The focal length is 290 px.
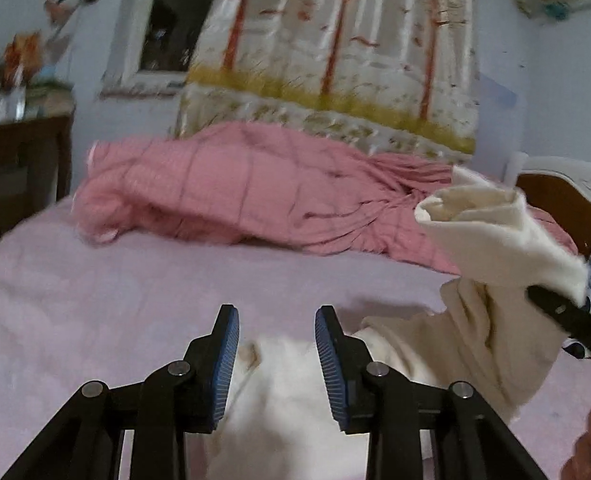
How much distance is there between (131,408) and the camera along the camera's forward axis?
2.33 inches

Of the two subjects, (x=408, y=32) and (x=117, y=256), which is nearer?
(x=117, y=256)

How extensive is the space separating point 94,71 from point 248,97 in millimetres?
782

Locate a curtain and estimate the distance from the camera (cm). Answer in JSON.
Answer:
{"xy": [335, 30], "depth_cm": 102.8}

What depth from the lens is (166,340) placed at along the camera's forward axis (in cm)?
31.1

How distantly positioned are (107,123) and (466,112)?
1701 mm

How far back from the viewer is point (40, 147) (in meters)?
0.903

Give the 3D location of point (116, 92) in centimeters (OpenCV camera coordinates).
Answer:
(-78.2, -66.0, 100.0)

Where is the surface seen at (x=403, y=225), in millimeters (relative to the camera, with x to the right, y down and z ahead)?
(275, -35, 704)

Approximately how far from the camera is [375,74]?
1036mm

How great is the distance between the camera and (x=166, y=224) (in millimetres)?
541

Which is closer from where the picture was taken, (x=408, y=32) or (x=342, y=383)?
(x=342, y=383)

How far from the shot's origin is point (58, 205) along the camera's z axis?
55.9 cm

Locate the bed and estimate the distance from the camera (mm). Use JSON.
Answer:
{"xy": [83, 301], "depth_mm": 317}

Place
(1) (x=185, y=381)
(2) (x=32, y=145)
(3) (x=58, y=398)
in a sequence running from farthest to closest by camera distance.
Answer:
(2) (x=32, y=145), (3) (x=58, y=398), (1) (x=185, y=381)

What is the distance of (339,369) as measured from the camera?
0.080m

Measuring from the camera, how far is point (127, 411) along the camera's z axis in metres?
0.058

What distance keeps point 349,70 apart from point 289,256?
887 mm

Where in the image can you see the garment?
(484, 325)

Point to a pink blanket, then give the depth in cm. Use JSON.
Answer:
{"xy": [255, 191], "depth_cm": 54.2}

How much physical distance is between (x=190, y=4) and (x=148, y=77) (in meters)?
0.445
